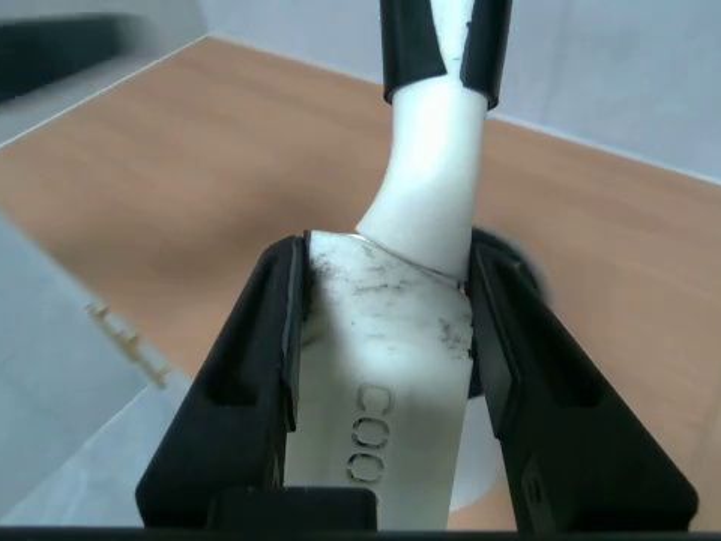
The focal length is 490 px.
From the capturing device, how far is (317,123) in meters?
0.863

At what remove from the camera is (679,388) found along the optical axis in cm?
46.7

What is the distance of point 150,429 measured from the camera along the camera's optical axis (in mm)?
1362

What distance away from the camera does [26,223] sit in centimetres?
77.9

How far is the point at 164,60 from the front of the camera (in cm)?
105.6

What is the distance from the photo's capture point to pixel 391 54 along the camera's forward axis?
12.5 centimetres

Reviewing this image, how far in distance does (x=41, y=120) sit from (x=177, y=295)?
61.5 cm

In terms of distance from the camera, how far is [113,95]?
1.025m

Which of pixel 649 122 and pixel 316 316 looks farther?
pixel 649 122

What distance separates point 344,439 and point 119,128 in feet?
3.252

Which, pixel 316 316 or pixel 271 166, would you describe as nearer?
pixel 316 316

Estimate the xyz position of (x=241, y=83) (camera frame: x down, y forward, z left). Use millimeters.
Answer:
(-386, 1005, 247)

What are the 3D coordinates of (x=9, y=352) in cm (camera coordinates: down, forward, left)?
(17.6, 102.7, 75.2)

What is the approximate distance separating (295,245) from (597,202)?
622mm

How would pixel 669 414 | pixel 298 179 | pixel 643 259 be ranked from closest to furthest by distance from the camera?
pixel 669 414
pixel 643 259
pixel 298 179

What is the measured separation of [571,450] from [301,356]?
0.063m

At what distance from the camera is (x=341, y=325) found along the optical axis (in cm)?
11.7

